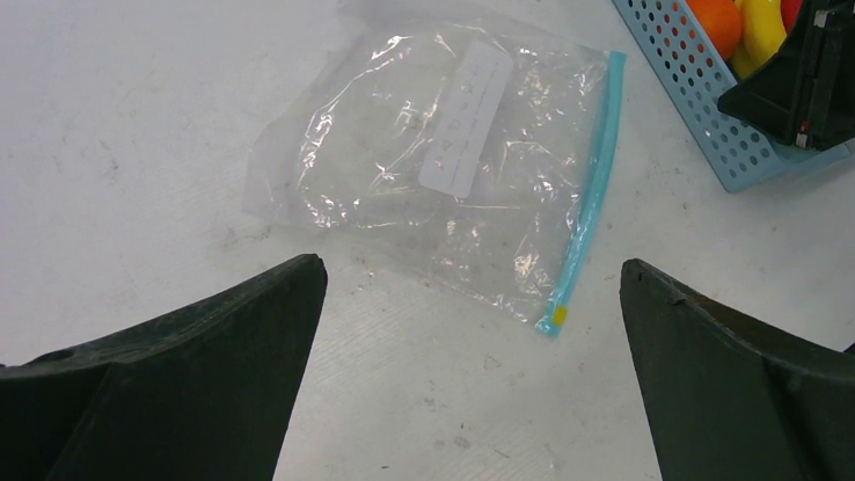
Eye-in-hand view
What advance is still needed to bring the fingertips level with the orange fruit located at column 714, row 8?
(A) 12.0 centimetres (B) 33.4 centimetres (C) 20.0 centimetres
B
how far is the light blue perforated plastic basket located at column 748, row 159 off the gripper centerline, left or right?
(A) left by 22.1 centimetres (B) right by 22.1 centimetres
B
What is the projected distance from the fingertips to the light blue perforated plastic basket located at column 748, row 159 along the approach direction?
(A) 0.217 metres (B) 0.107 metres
A
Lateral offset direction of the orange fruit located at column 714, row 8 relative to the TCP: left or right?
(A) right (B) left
A
